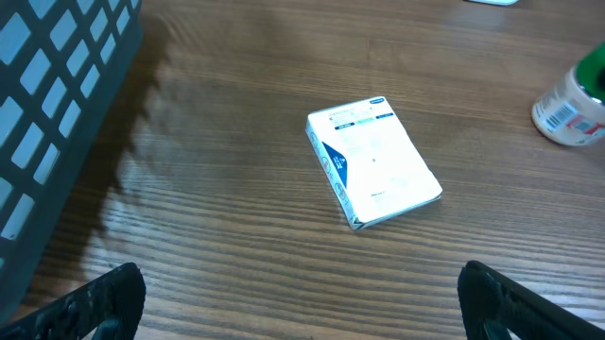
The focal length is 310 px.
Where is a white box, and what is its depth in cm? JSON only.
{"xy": [383, 180], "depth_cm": 24.9}
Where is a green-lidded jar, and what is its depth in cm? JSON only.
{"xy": [568, 111], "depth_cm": 28.9}
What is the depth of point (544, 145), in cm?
31.6
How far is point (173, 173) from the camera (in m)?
0.260
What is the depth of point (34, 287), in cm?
21.0
